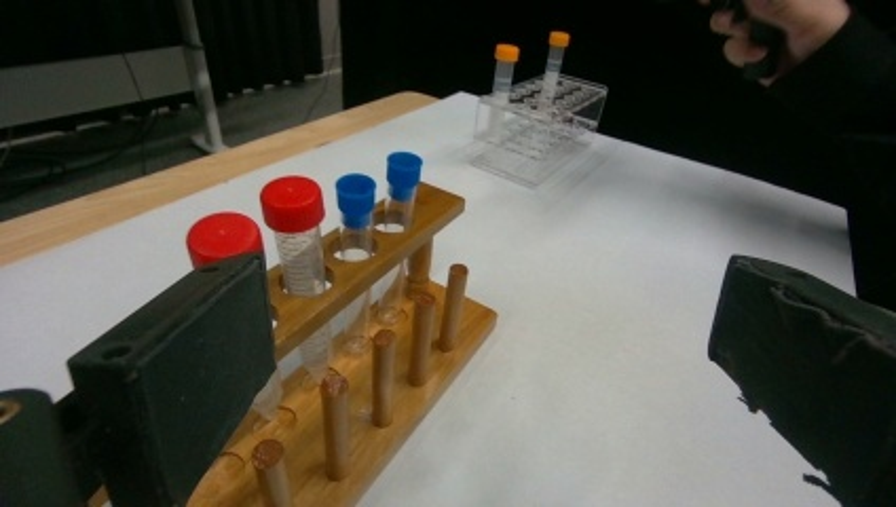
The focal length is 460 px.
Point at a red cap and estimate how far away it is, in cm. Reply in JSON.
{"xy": [290, 195], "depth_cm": 15.6}
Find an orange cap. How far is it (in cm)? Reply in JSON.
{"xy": [506, 49], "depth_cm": 42.9}
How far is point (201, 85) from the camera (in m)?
1.61
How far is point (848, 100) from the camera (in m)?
0.36
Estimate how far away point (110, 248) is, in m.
0.33
